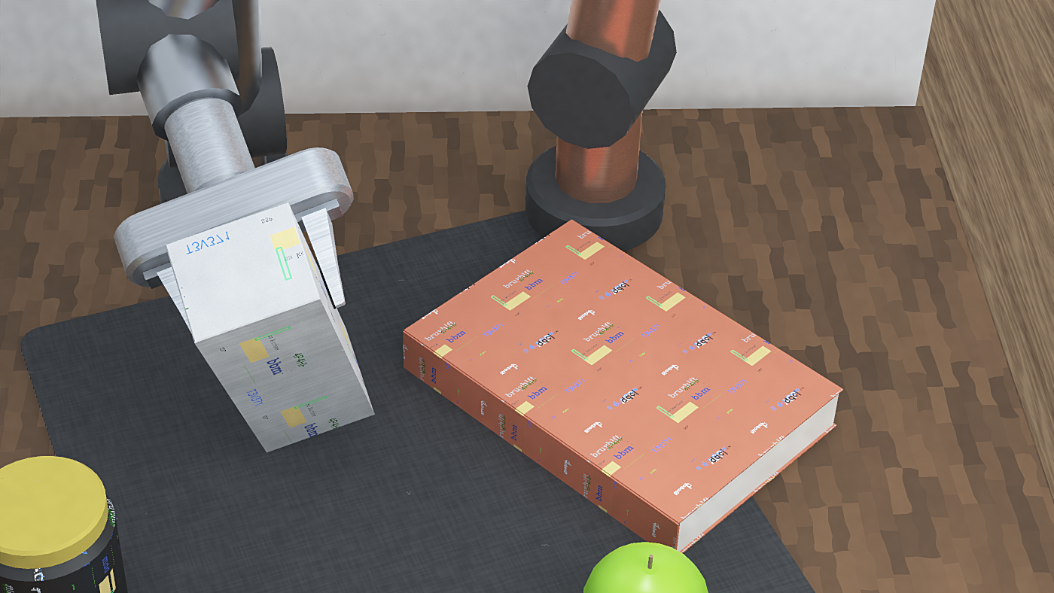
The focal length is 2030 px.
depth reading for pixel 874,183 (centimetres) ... 158
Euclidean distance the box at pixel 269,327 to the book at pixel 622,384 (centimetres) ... 29
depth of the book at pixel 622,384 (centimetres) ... 135
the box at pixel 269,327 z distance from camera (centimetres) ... 115
